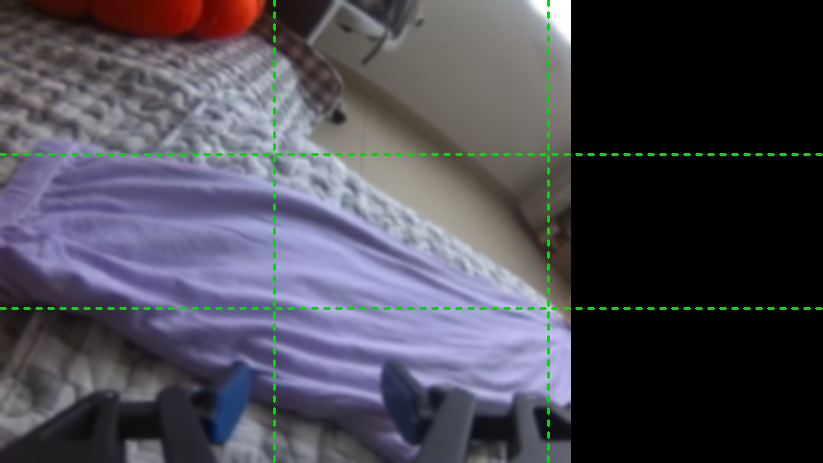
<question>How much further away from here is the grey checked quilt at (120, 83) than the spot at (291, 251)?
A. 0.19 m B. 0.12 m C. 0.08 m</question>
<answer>C</answer>
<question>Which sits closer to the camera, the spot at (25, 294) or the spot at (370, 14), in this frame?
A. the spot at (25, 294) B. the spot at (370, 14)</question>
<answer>A</answer>
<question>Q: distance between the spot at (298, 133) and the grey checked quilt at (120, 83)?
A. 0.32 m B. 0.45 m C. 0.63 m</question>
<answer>A</answer>
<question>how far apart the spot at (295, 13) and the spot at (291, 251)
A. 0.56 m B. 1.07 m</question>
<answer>A</answer>
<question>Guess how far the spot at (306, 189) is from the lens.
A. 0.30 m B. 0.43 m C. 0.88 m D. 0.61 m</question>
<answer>A</answer>
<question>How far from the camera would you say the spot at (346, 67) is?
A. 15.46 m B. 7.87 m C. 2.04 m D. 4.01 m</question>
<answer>C</answer>
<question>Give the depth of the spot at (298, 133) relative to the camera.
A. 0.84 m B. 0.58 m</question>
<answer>B</answer>
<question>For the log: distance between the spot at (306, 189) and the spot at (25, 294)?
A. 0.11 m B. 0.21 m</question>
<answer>B</answer>
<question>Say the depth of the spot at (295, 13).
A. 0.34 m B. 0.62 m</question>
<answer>B</answer>
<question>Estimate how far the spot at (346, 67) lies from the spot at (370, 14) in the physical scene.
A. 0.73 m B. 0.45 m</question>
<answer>A</answer>
